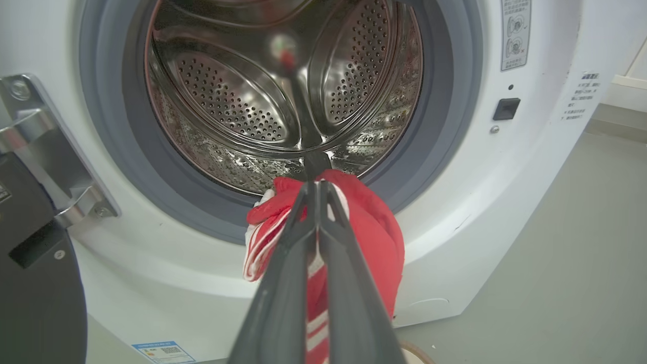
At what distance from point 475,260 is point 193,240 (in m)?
0.402

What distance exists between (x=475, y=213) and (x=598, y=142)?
1350 mm

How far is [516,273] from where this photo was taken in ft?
2.065

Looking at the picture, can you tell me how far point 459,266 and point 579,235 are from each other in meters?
0.621

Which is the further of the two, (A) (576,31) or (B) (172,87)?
(B) (172,87)

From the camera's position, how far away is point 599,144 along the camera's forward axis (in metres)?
1.089

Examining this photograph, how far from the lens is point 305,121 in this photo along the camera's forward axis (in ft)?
2.143

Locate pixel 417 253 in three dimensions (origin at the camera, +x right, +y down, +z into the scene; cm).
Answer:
(13.2, 10.1, 35.7)

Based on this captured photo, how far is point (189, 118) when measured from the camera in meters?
0.582

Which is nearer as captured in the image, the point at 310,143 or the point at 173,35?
the point at 173,35

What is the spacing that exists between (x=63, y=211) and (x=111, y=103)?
0.103 m

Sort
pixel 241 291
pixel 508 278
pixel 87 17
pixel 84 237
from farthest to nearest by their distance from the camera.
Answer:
pixel 508 278, pixel 241 291, pixel 84 237, pixel 87 17

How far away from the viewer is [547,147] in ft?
0.872

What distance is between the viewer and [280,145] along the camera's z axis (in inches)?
26.86

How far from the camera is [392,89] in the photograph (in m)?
0.598

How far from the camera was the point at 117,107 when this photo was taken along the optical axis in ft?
0.645

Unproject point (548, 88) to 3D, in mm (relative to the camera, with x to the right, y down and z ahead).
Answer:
(215, -89, 232)

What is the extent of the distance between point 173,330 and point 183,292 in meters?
0.111

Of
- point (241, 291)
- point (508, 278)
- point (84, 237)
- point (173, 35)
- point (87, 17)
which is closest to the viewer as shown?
point (87, 17)

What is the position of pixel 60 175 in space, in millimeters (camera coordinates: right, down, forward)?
(-235, -5, 215)

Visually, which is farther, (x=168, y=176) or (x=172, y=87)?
(x=172, y=87)

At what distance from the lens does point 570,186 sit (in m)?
0.878

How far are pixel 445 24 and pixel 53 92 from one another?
1.022 ft
